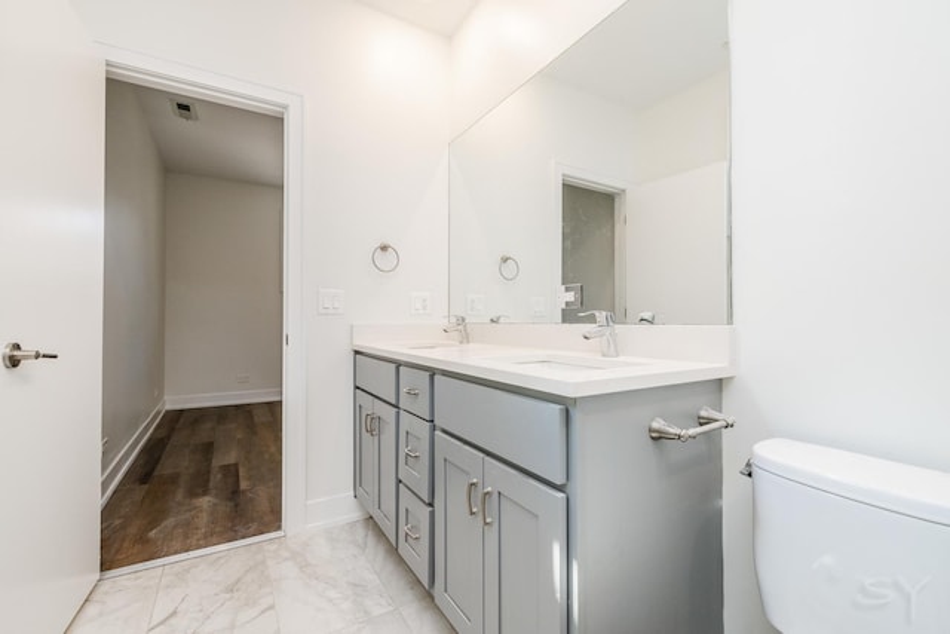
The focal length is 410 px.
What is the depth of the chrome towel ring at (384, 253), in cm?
203.7
